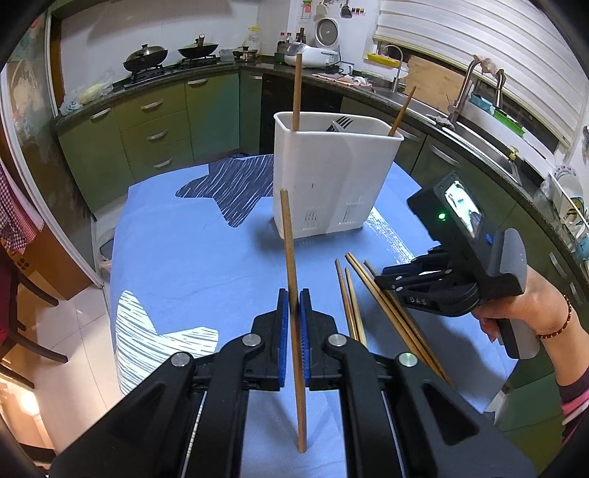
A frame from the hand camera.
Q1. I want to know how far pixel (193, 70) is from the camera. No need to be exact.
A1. ~102cm.

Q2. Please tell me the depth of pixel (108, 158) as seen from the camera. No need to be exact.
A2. ~100cm.

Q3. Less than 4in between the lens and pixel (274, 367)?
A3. Yes.

